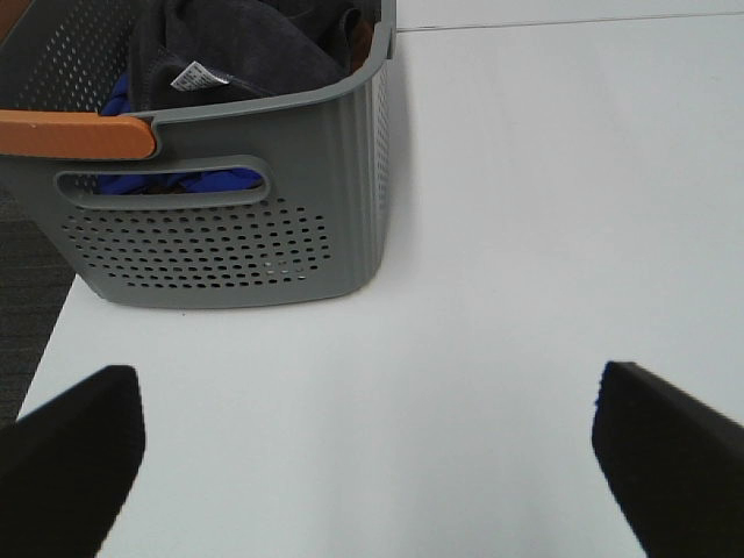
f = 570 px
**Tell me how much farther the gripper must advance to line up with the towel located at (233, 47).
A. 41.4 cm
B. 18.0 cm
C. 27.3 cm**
A

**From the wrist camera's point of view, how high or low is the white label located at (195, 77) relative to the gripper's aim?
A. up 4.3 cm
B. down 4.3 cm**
A

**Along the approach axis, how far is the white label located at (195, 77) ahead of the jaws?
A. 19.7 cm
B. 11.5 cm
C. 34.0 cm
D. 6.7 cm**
C

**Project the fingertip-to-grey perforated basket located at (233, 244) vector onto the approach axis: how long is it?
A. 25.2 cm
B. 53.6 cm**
A

